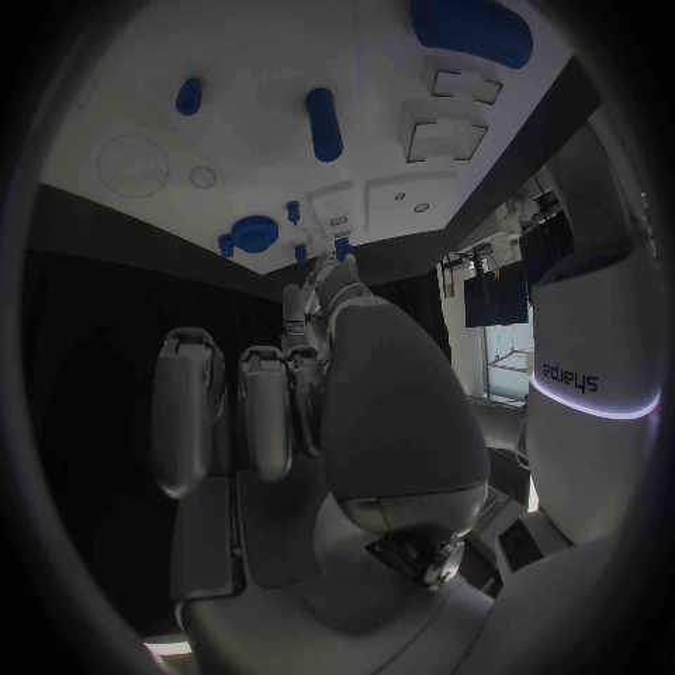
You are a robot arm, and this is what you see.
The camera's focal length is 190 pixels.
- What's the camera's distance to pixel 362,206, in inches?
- Close to 8.6 in.
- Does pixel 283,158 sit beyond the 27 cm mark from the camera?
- No.
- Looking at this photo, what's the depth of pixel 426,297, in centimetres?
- Close to 157.4 cm.
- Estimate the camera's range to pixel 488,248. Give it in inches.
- 42.1 in or so.
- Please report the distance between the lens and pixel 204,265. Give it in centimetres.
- I'd estimate 25.4 cm.
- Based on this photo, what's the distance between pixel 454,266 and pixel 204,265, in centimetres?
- It comes to 271.1 cm.
